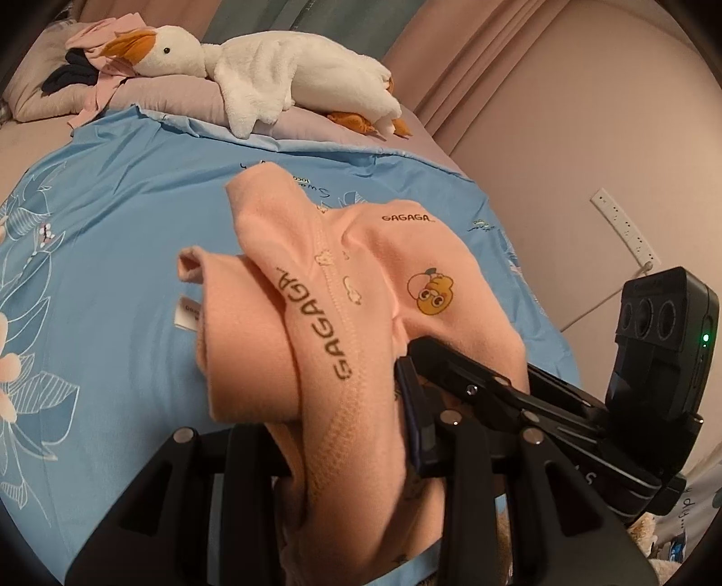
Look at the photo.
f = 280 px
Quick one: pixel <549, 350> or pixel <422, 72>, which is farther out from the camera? Pixel <422, 72>
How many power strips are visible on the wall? One power strip
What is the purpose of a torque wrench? A torque wrench is used to tighten a fastener, such as a bolt or nut, to a specified torque.
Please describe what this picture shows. A black gripper holds a peach-coloured garment printed with the word "GAGAGA" above a blue floral bedspread, with a white plush goose lying behind it and a power strip mounted on the wall to the right.
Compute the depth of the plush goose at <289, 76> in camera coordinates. 42.7 centimetres
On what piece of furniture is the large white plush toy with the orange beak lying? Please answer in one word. Bed
